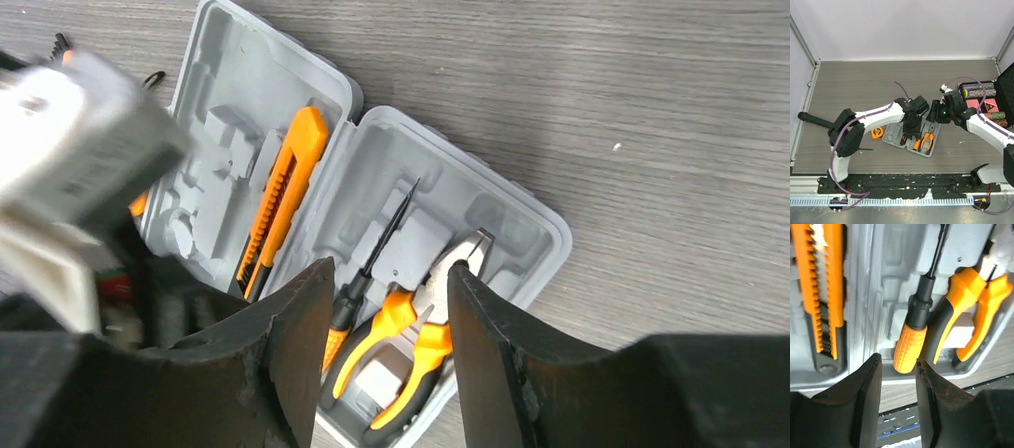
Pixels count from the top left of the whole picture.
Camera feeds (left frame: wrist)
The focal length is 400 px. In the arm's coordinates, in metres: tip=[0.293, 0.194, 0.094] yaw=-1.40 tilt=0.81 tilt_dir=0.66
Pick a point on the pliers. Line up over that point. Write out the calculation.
Pliers: pixel (397, 311)
Going straight down, the gripper lands at: (447, 236)
Offset right in the picture ≈ -0.024 m
Offset up in the picture ≈ -0.043 m
Picture right, in the arm's axes = (cos(yaw), sin(yaw)) = (cos(-1.40), sin(-1.40)) = (0.170, -0.985)
Picture up, in the arm's axes = (-sin(yaw), cos(yaw)) = (0.985, 0.170)
Move = offset right · picture right + offset up · picture up = -0.024 · (0.170, -0.985) + (-0.043) · (0.985, 0.170) = (-0.046, 0.016) m
Target = tip + move = (0.293, 0.194) + (-0.046, 0.016) = (0.247, 0.210) m
Length of the move = √((-0.046)² + 0.016²) = 0.049 m
Lined up to begin with (within 0.02 m)? 0.049 ≥ 0.02, so no
